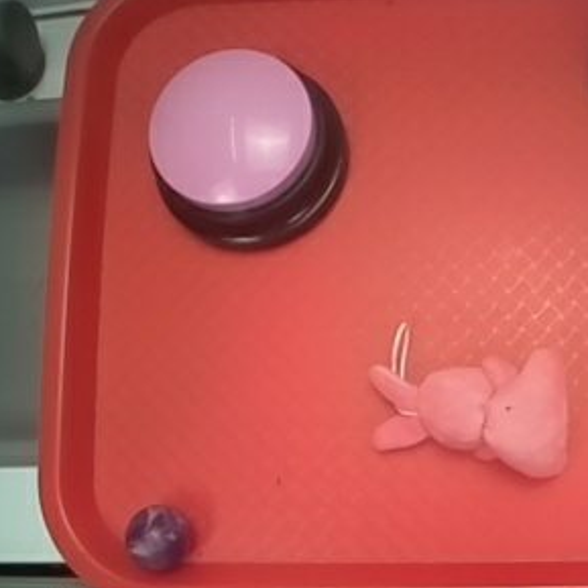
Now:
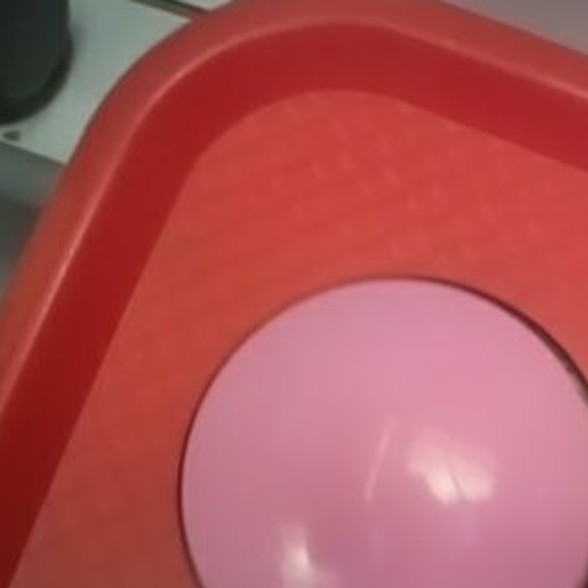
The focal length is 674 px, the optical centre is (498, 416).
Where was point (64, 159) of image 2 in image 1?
[60, 95]
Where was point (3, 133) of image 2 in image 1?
[26, 98]
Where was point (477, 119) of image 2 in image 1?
out of view
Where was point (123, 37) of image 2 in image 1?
[65, 34]
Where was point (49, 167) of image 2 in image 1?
[54, 102]
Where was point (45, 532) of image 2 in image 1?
[111, 240]
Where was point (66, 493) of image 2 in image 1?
[114, 221]
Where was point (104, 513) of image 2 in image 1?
[134, 222]
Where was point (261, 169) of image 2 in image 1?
[148, 60]
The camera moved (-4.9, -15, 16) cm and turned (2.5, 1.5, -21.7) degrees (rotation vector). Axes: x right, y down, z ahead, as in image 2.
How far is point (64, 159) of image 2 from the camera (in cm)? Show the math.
Match in image 1: (60, 95)
Lens distortion: too large to triangulate
Depth by eye ≈ 15.3 cm
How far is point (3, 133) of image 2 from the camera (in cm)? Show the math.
Match in image 1: (26, 98)
Lens distortion: too large to triangulate
Depth by eye ≈ 15.2 cm
